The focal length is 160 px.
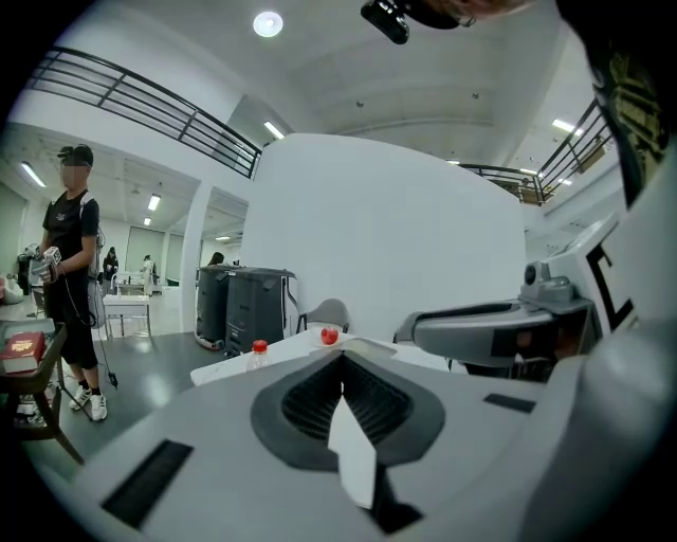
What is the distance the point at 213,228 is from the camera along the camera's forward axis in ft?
16.30

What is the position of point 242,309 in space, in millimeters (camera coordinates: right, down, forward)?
(-876, 346, 1305)

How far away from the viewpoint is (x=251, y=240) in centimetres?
250.2

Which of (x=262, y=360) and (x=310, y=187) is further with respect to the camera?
(x=310, y=187)

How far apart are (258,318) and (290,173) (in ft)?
7.31

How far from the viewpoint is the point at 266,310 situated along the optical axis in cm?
138.9

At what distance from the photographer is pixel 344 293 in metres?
1.76

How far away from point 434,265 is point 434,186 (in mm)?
850

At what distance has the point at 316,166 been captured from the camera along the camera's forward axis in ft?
6.80

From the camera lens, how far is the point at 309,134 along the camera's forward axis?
2.22 metres

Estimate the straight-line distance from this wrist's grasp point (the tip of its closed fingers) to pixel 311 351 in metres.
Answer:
0.57

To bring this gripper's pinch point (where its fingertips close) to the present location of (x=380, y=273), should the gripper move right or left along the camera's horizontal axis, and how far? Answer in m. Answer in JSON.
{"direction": "right", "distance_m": 0.419}

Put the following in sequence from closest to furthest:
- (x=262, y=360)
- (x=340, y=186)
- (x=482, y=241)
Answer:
1. (x=262, y=360)
2. (x=482, y=241)
3. (x=340, y=186)

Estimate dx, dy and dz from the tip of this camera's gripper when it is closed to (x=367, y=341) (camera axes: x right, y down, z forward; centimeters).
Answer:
(12.7, 27.9, 60.7)

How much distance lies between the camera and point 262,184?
100.25 inches

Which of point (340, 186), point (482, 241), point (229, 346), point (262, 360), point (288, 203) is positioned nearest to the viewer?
point (262, 360)

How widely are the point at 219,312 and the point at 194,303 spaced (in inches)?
31.59

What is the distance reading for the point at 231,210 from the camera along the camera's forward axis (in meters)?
3.13

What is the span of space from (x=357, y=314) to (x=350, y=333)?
0.23 meters

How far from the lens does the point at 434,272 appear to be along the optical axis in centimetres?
140.9

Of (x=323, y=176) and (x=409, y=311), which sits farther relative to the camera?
(x=323, y=176)

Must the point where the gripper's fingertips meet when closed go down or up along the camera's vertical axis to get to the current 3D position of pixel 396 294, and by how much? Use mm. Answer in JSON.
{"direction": "down", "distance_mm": 180}

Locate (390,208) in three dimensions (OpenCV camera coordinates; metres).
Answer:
(0.562, -0.691, 1.620)

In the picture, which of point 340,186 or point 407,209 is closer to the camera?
point 407,209

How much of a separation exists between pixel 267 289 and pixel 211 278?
0.95 m

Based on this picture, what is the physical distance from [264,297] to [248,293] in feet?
0.52

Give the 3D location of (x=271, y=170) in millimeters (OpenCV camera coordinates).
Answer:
(-1229, -1832, 2493)
